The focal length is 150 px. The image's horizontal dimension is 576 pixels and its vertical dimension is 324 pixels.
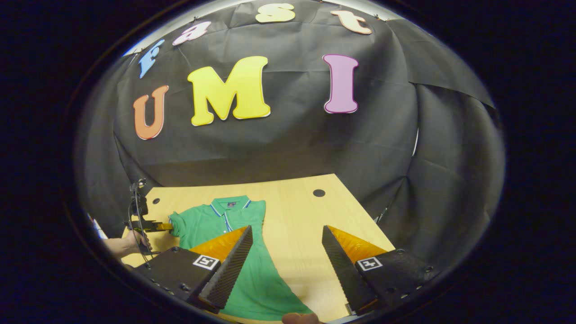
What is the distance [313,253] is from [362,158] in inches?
20.58

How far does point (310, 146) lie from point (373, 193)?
1.534 feet

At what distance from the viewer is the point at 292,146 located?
604mm

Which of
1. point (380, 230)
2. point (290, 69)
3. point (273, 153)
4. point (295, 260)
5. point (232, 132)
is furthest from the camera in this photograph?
point (273, 153)

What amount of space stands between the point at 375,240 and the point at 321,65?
0.73 metres

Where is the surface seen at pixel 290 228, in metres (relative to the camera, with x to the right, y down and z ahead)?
(0.003, 0.233, 0.431)

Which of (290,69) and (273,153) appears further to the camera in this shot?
(273,153)

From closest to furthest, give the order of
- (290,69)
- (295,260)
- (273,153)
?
(295,260) < (290,69) < (273,153)

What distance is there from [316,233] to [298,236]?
58 mm

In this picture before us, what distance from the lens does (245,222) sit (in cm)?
44.9

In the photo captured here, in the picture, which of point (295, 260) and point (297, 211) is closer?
point (295, 260)

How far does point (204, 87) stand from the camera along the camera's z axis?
423 mm

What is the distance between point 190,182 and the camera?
24.95 inches

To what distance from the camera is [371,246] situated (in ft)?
0.28

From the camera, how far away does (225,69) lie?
399mm

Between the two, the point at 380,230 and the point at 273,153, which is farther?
the point at 273,153

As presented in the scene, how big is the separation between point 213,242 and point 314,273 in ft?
1.04

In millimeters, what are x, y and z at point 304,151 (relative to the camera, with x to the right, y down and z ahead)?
(70, -72, 627)

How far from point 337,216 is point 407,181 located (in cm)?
45.3

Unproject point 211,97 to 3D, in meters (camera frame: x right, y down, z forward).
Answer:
(-0.311, -0.309, 0.452)

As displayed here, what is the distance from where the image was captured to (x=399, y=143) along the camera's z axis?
0.53m

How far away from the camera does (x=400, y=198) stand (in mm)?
590

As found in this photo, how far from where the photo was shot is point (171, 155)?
53.0 cm
